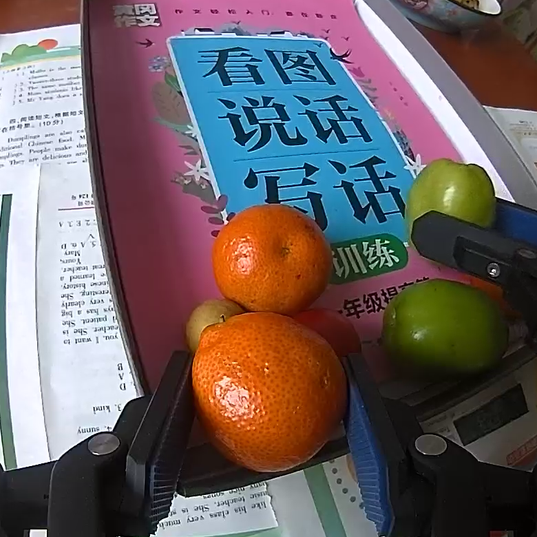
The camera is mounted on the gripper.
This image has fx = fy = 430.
width (the orange seen at (x=267, y=377)) (centimeters):
3.8
the orange seen at (x=267, y=377) depth (from camera) (centimeters):
9.6
